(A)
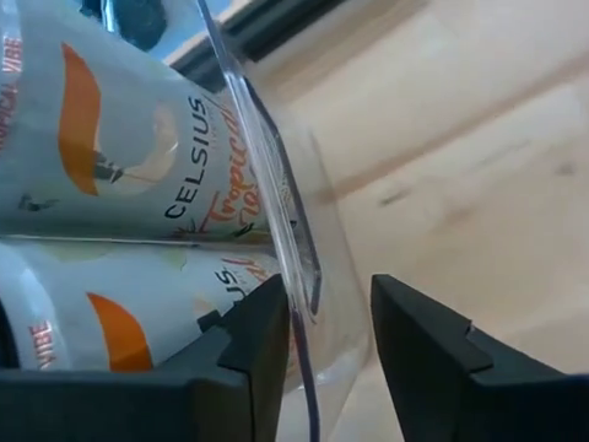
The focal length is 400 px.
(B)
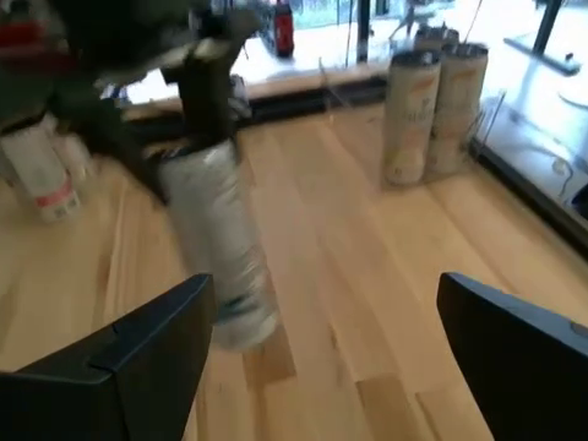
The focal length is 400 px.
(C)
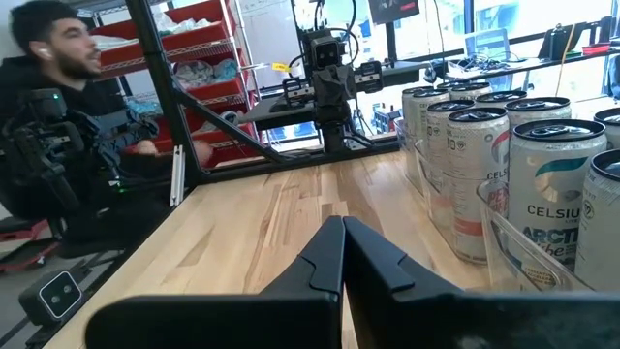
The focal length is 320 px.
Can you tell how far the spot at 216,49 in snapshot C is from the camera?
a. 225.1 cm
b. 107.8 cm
a

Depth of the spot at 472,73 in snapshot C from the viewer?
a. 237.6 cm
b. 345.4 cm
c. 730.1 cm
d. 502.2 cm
a

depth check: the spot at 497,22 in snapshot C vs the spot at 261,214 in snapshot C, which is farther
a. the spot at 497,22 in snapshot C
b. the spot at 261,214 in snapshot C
a

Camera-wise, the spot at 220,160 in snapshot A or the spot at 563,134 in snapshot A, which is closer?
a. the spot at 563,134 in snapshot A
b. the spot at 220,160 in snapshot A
b

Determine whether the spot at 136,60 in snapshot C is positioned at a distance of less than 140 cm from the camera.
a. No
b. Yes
a

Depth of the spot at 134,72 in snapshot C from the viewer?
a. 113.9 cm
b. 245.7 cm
b

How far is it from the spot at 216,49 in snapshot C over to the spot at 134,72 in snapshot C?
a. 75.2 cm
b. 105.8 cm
a

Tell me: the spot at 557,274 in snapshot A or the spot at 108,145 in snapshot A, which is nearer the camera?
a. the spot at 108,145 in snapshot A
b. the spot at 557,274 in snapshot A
a

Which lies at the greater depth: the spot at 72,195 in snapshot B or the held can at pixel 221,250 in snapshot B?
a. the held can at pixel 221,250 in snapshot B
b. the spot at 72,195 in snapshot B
b

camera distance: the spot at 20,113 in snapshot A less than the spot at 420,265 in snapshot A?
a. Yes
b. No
a

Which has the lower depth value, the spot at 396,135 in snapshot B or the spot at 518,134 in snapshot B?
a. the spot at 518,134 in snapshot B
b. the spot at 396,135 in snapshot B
b

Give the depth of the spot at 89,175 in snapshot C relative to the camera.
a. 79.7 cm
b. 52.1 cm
a

